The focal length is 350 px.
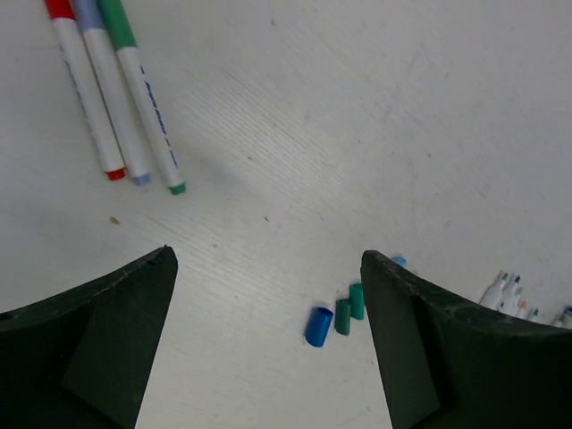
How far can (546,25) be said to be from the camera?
287 millimetres

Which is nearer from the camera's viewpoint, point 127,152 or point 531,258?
point 127,152

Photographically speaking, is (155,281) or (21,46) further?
(21,46)

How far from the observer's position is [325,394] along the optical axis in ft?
1.101

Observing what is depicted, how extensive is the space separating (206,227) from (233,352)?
0.371 feet

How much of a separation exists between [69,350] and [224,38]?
0.206 metres

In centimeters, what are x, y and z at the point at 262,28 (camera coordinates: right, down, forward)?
(-1.1, -12.4, 22.8)

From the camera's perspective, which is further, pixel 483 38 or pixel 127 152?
pixel 483 38

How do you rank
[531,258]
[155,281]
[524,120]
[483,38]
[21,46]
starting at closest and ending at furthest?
[155,281] < [21,46] < [483,38] < [524,120] < [531,258]

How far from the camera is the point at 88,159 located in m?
0.222

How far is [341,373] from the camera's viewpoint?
33.3 centimetres

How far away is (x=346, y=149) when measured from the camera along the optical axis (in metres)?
0.269

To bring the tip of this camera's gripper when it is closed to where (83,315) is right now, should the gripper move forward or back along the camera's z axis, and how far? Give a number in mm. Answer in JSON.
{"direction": "back", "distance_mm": 67}

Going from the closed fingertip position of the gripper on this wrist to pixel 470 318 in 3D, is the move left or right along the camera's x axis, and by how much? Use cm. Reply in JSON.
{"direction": "right", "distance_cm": 4.6}

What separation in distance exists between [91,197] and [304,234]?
0.506 feet

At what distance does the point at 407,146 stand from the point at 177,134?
17.9 centimetres

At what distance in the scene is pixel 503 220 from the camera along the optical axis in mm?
335

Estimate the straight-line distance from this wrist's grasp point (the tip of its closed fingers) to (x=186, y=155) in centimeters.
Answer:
12.1

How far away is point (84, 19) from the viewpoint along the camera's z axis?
0.632ft

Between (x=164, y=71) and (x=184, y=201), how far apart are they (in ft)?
0.279

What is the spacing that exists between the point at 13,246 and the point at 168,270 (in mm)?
150

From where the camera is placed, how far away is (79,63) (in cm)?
19.8

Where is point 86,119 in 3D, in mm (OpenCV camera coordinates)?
(-119, -61, 215)

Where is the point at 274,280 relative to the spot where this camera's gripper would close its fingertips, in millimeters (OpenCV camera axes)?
(2, 34, 135)

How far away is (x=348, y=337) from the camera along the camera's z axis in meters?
0.323

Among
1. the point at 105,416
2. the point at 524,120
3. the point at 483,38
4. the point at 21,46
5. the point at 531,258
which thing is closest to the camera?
the point at 105,416

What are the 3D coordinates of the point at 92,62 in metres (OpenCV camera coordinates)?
(-0.108, -0.090, 0.201)
